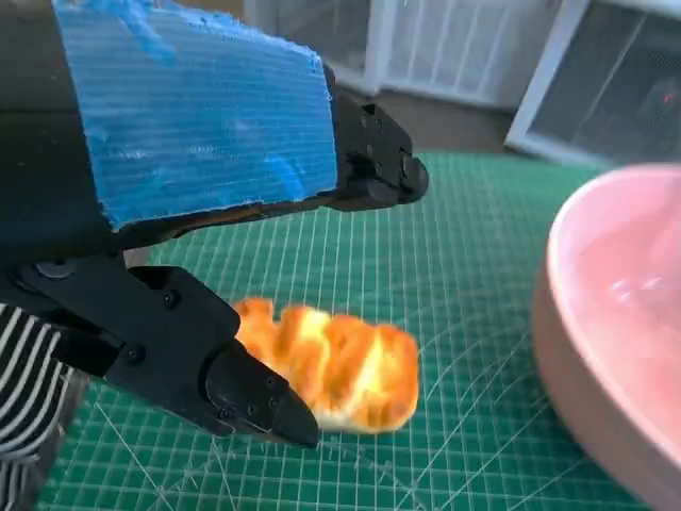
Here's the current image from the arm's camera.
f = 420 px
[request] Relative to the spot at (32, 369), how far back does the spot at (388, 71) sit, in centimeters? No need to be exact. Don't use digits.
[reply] One hundred forty-six centimetres
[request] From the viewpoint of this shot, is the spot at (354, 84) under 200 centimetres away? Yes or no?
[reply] Yes
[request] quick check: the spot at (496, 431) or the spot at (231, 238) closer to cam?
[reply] The spot at (496, 431)
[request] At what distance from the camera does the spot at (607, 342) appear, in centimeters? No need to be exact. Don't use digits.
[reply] Twenty-six centimetres
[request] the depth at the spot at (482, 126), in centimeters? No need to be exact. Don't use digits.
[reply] One hundred sixty-seven centimetres
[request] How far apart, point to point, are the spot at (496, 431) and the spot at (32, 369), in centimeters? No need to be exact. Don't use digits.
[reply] Twenty-six centimetres
